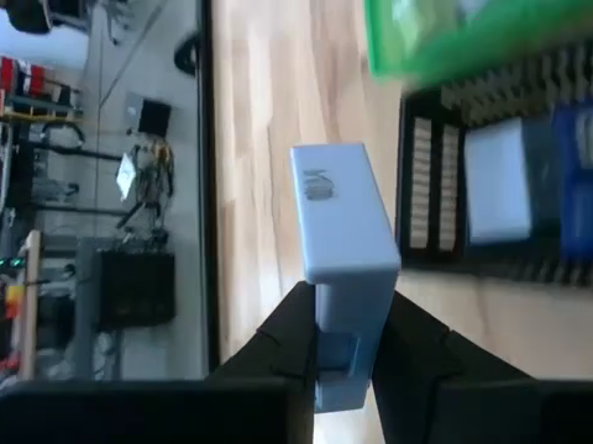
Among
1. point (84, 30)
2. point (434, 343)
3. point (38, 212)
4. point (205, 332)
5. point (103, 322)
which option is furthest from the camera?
point (84, 30)

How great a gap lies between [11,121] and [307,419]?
11.635 feet

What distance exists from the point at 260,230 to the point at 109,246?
2.518 meters

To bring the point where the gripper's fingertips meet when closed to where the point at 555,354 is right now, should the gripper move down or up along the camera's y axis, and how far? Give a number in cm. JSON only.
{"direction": "down", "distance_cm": 5.2}

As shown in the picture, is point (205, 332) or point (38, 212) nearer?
point (205, 332)

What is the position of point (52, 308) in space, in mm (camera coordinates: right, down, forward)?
(-1952, 699, 3222)

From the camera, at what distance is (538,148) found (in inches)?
8.33

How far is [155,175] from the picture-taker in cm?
322.6

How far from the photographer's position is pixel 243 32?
0.523 metres

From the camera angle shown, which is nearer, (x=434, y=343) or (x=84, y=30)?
(x=434, y=343)

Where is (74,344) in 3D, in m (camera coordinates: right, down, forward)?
(-1.473, 0.818, 2.670)

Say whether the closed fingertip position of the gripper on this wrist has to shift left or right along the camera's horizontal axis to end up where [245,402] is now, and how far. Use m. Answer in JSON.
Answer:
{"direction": "left", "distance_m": 0.017}

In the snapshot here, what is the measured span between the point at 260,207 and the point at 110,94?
489.5cm

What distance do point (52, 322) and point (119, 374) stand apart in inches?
30.24

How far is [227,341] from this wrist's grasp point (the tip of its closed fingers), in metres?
0.413

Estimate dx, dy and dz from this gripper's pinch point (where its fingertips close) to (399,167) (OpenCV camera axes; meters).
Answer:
(0.049, -0.053, 0.128)

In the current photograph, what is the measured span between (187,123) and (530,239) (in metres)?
3.014

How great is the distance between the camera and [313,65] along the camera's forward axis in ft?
1.319

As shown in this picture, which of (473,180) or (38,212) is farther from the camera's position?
(38,212)

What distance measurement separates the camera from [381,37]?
26.2cm

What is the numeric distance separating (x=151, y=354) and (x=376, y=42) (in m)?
3.274

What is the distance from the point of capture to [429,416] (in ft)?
0.197

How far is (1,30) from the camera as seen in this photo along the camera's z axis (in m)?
4.288

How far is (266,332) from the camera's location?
0.074 m

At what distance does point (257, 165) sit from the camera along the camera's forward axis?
0.469 m

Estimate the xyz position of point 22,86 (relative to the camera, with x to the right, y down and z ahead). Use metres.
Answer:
(-3.040, -1.504, 4.494)

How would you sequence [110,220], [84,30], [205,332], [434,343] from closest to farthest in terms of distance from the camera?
[434,343]
[205,332]
[110,220]
[84,30]
